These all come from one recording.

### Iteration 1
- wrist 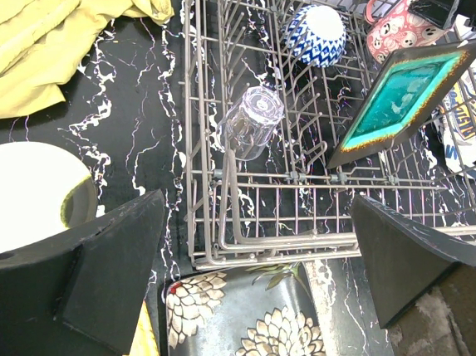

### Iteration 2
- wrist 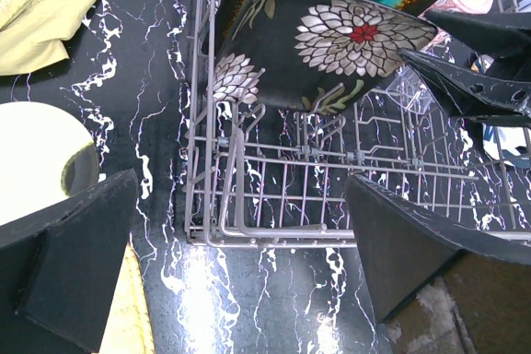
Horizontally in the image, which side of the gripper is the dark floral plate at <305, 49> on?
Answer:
right
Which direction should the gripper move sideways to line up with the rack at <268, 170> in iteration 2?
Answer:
right
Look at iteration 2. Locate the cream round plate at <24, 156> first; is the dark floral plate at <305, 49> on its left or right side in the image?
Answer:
right
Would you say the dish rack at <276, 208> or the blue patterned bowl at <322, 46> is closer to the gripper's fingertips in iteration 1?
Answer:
dish rack
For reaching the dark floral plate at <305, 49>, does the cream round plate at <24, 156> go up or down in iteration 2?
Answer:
up
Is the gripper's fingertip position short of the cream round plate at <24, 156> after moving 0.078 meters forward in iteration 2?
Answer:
Yes.
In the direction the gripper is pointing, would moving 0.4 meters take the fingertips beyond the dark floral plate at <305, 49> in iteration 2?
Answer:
Yes.
